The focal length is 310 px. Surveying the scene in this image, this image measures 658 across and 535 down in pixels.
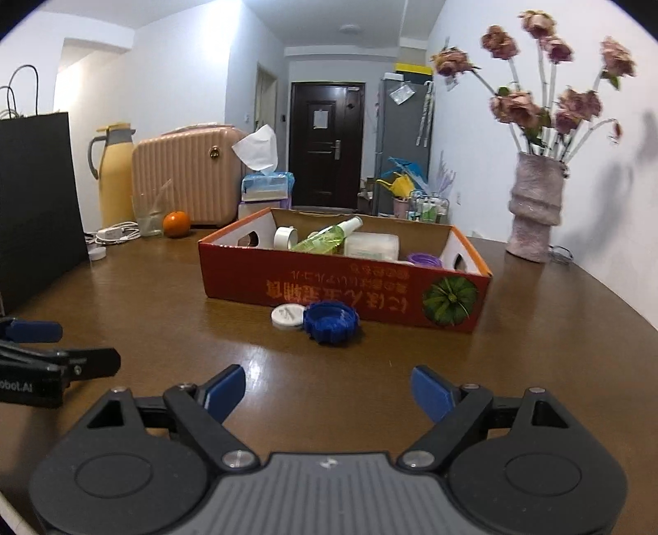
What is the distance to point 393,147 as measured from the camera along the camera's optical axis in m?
2.782

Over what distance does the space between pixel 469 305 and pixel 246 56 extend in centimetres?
354.8

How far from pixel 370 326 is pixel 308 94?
16.129ft

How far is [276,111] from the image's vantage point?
12.257ft

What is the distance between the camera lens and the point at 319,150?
173.65 inches

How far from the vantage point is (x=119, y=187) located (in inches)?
25.26

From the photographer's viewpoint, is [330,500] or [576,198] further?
[576,198]

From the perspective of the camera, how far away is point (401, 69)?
2.497m

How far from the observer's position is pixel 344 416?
8.18 inches

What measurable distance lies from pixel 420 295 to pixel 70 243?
2.050 feet

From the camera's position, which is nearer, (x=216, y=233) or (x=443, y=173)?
(x=216, y=233)

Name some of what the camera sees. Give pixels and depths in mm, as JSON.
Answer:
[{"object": "green bottle", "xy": [330, 239], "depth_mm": 455}, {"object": "red box", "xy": [342, 295], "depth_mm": 319}, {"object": "white cap", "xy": [288, 316], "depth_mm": 313}, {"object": "white container", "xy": [371, 245], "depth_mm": 457}, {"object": "ridged blue cap", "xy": [332, 320], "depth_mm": 287}, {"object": "tape roll", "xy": [284, 237], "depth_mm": 481}]

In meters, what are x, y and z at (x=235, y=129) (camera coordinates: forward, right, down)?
(0.604, -0.217, -0.385)

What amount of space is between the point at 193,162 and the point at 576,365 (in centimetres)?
77.3

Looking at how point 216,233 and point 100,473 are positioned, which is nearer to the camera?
point 100,473

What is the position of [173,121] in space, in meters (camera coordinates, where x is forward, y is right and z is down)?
(2.392, -1.571, -1.759)

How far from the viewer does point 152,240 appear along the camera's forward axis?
58.7 cm

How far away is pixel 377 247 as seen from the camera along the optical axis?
0.454 metres
